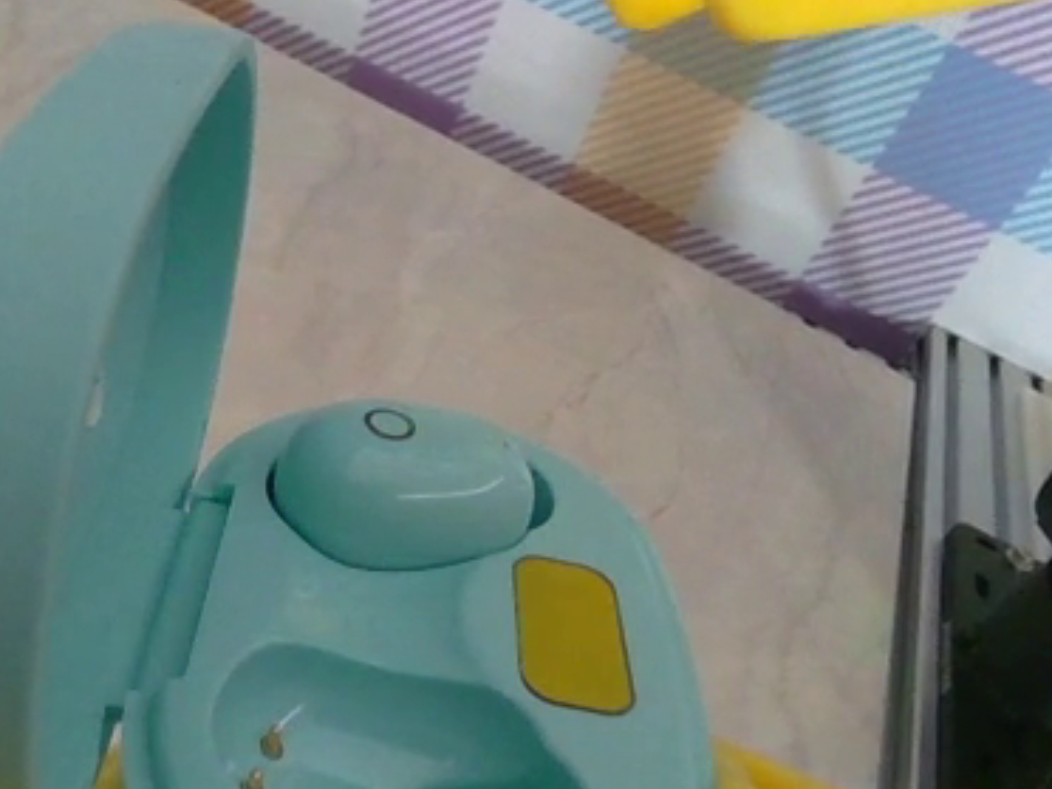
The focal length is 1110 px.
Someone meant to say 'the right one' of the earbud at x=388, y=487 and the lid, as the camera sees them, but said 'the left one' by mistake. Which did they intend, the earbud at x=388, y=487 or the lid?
The earbud.
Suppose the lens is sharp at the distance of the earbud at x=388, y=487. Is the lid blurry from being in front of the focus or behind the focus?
In front of the focus.
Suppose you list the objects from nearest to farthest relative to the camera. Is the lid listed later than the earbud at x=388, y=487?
No.
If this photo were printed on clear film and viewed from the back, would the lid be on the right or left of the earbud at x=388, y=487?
Right.
